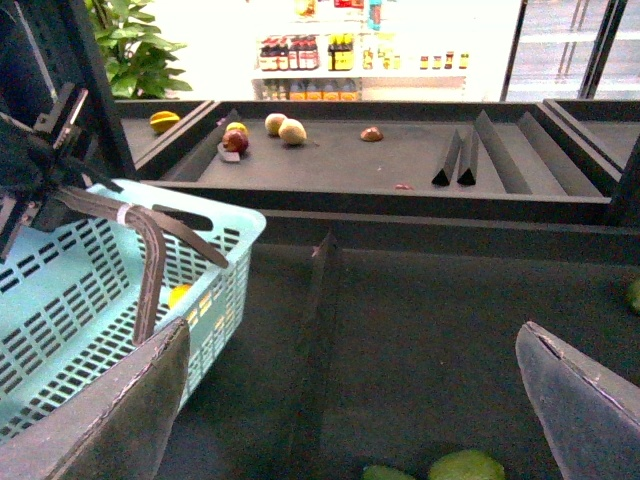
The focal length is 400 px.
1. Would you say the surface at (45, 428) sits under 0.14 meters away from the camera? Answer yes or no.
Yes
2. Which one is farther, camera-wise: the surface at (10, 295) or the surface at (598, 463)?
surface at (10, 295)
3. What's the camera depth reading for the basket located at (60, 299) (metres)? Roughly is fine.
0.56
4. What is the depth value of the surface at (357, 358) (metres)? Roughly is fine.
0.60
